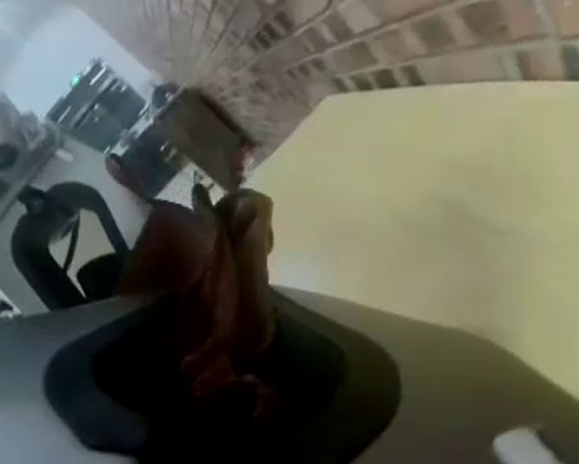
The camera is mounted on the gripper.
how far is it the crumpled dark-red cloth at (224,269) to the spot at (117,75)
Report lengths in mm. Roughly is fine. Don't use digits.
four thousand nine hundred thirty-eight millimetres
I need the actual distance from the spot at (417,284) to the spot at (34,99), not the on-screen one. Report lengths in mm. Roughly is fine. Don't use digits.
five thousand two hundred sixty-seven millimetres
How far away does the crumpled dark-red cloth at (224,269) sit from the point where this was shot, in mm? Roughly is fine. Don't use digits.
eighty-seven millimetres
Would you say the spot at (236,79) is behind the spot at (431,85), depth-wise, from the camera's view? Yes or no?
yes
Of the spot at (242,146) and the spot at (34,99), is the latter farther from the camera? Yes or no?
yes
